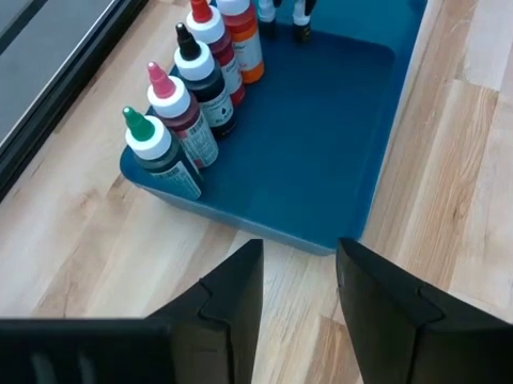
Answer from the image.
Query: Before I pick it up, is the small bottle at pixel (162,158) wider than 6 cm? Answer yes or no.
Result: No
Query: What depth would a depth sensor at the camera report for the small bottle at pixel (162,158), in centimetres? Reply in plain English.
Result: From the lens, the small bottle at pixel (162,158) is about 23.9 cm away.
